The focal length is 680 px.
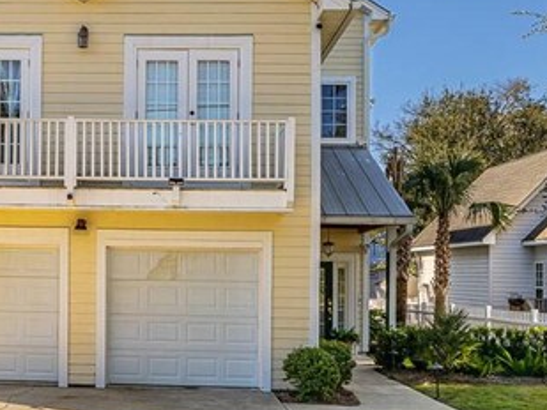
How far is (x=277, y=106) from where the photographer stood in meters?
10.5

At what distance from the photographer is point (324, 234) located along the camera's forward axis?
14.8 meters

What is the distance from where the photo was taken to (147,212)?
10226mm

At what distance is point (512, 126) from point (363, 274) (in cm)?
2734

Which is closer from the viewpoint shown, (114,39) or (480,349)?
(114,39)

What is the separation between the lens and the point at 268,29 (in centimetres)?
1055

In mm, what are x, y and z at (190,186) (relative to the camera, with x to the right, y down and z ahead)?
(-1235, -276, 10022)

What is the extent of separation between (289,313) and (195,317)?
56.4 inches

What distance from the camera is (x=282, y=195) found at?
9760 mm

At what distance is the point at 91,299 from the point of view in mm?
10213

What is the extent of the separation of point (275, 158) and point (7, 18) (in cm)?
468

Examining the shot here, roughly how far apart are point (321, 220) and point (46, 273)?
451cm

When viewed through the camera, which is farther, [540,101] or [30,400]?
[540,101]

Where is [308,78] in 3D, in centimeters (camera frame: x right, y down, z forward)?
(53, -195, 1060)

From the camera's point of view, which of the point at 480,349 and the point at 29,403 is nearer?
the point at 29,403

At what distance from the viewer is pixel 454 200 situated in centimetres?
1720

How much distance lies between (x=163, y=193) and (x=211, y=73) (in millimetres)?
2214

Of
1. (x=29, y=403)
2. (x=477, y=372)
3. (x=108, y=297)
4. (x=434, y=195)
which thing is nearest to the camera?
(x=29, y=403)

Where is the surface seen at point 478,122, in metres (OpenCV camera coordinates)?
(11.30, -4.62, 39.70)

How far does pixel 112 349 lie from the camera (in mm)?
10383

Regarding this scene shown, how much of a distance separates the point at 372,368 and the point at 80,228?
6.61 m

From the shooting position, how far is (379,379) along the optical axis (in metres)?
12.4

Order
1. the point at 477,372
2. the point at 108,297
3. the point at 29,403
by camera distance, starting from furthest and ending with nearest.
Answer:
the point at 477,372 > the point at 108,297 > the point at 29,403
